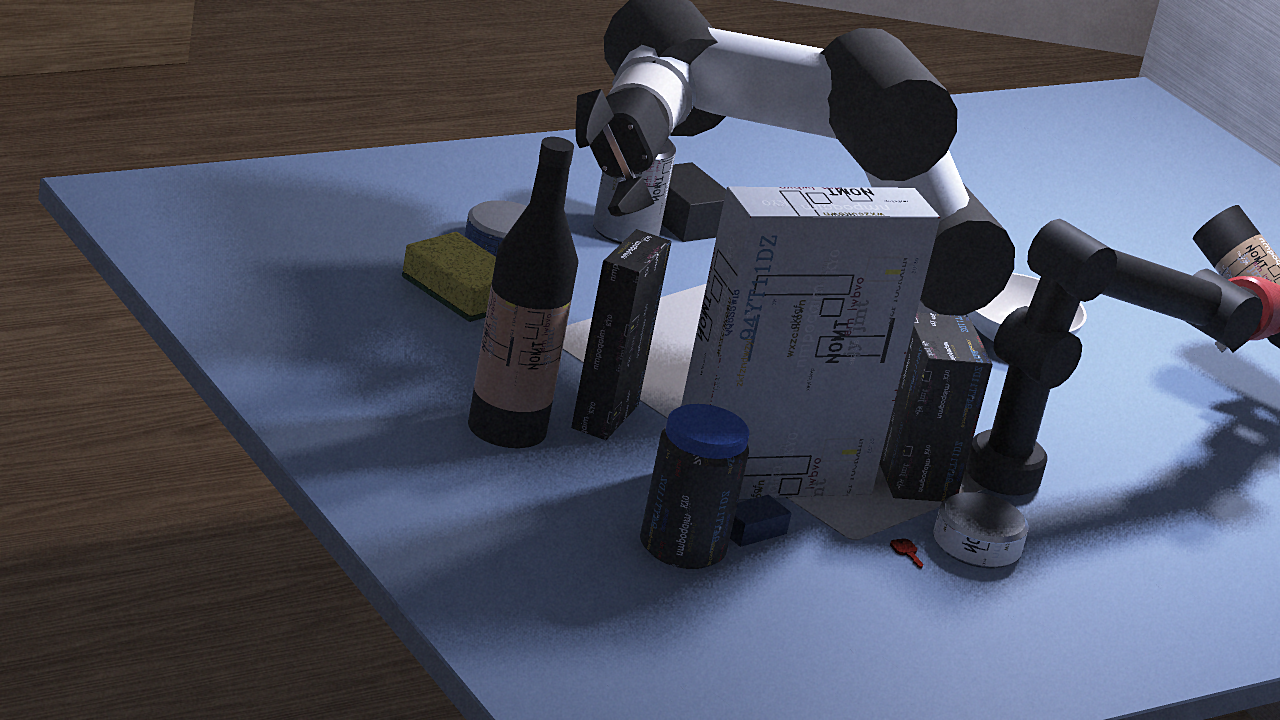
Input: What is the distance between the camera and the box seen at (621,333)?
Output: 2.82 meters
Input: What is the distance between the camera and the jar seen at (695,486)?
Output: 2.65 meters
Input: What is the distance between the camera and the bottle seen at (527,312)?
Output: 2.76 meters
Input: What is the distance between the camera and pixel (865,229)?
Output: 2.71 meters
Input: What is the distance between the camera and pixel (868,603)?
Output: 2.70 meters
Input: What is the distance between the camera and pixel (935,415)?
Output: 2.83 meters
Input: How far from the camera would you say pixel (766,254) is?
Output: 2.69 meters
